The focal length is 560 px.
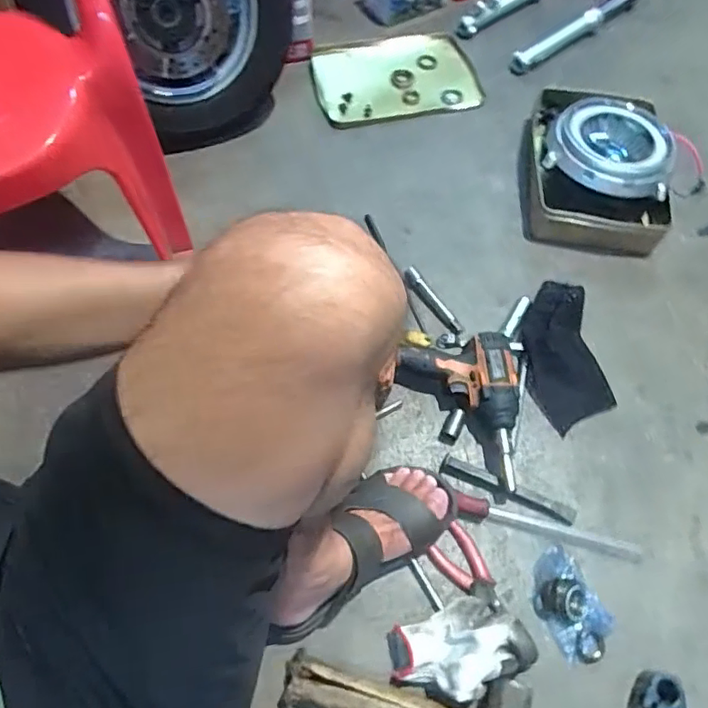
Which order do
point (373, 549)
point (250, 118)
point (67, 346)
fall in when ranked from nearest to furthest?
point (67, 346) < point (373, 549) < point (250, 118)

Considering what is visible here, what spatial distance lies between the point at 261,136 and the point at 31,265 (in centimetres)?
69.6

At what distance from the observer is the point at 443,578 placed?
67.9cm

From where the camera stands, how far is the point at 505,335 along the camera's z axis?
0.817 metres

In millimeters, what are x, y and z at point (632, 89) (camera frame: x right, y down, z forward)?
(560, -531, 1119)

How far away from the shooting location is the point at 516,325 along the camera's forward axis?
0.832 meters

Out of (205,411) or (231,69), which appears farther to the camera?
(231,69)

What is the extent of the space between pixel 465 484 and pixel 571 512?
0.139m

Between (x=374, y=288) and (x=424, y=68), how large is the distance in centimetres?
102.1

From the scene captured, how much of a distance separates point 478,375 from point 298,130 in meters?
0.573

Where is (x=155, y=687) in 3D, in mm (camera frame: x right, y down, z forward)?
(-127, 213, 357)

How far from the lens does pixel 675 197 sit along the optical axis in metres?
0.970

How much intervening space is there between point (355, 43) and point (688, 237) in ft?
2.403

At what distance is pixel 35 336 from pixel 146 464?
7.06 inches

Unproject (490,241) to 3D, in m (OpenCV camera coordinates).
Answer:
(0.229, -0.188, 0.931)

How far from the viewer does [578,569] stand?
0.689m

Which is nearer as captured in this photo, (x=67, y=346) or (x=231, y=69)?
(x=67, y=346)

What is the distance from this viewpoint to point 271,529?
336mm

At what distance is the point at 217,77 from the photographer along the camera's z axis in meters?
0.943

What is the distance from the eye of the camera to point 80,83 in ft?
2.146

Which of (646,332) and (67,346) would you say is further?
(646,332)

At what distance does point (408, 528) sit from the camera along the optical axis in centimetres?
65.3

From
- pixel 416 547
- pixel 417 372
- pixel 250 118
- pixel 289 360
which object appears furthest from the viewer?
pixel 250 118
